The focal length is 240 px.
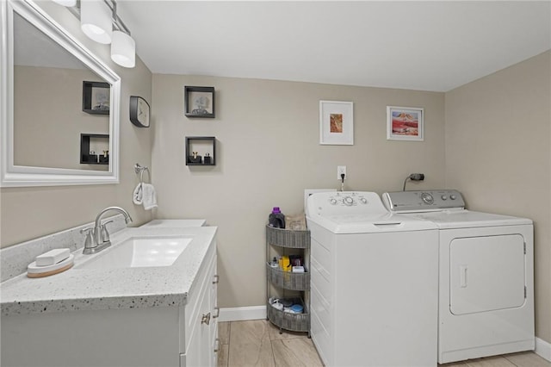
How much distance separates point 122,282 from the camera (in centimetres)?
73

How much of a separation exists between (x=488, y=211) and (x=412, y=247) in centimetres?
114

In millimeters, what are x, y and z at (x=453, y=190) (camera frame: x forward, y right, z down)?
(2328, 1718, 71)

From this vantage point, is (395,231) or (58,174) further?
(395,231)

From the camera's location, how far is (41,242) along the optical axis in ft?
2.99

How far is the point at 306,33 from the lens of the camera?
1539mm

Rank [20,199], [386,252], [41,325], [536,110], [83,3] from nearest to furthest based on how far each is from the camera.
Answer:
[41,325]
[20,199]
[83,3]
[386,252]
[536,110]

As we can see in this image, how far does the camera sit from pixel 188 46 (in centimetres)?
170

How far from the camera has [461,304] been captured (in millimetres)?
1634

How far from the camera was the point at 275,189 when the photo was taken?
7.38ft

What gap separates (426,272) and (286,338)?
118 centimetres

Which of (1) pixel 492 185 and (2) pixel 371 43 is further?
(1) pixel 492 185

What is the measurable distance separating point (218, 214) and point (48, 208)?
1282 mm

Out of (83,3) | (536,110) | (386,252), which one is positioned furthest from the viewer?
(536,110)

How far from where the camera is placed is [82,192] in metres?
1.17

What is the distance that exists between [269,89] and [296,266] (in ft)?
5.28

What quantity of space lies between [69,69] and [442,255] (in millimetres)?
2306

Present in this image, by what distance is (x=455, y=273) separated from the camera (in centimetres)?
162

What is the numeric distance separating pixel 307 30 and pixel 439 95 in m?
1.84

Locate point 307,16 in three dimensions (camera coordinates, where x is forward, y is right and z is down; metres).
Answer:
(1.38, 0.19, -0.96)

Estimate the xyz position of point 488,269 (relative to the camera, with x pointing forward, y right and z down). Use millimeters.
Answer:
(1667, 1475, 593)

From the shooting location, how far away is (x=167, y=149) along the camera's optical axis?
2.12 m

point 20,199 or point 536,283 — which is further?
point 536,283
